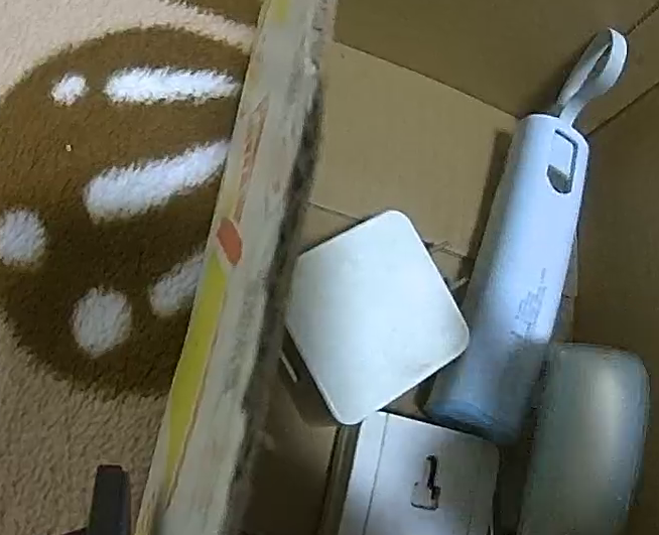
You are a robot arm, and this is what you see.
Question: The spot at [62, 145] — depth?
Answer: The depth is 16.9 centimeters.

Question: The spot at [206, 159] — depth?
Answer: The depth is 18.2 centimeters.

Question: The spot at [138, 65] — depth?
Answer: The depth is 18.7 centimeters.

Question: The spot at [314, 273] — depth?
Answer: The depth is 16.0 centimeters.

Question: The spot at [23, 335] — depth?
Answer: The depth is 14.7 centimeters.

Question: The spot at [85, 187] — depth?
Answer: The depth is 16.7 centimeters.

